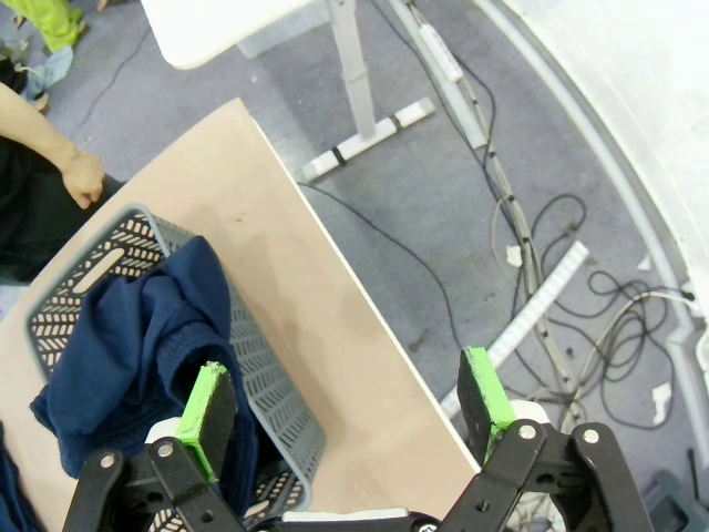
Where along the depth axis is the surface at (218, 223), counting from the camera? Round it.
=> approx. 44cm
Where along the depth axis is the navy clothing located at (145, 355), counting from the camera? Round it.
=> approx. 26cm
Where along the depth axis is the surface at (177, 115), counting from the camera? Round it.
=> approx. 142cm
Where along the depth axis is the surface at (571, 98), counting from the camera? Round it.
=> approx. 122cm
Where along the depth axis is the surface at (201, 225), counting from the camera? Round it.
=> approx. 44cm
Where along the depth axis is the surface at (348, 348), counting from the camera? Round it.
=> approx. 41cm
